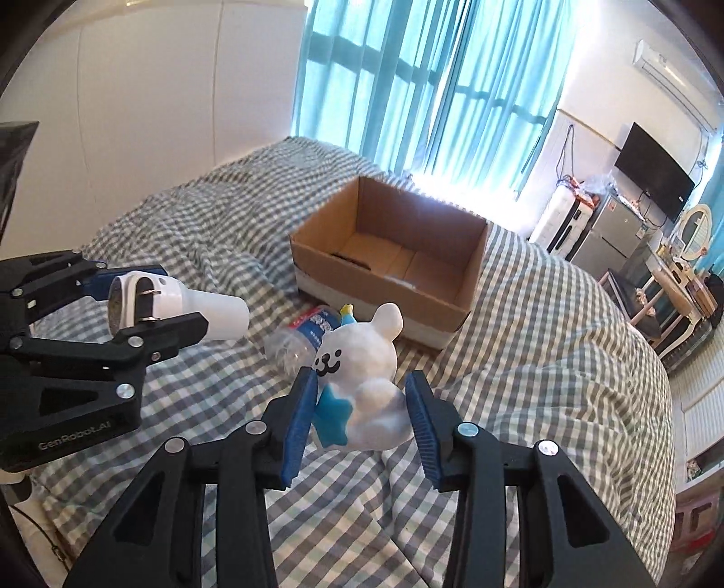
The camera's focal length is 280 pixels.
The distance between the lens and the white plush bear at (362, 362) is 11.1 centimeters.
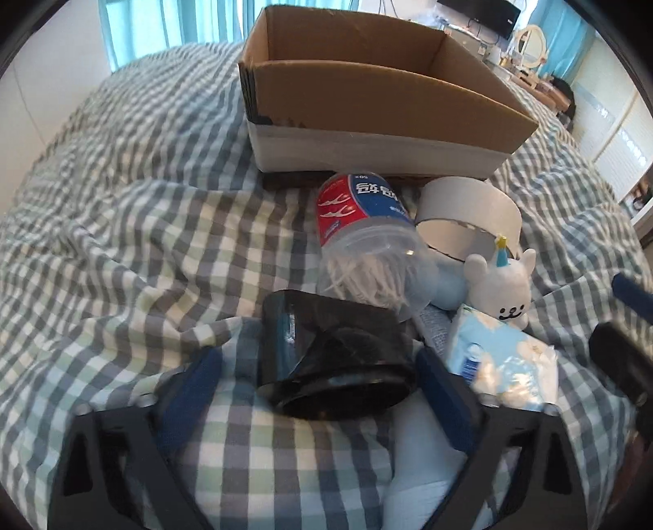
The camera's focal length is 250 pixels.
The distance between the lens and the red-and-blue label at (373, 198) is 12.9 centimeters.
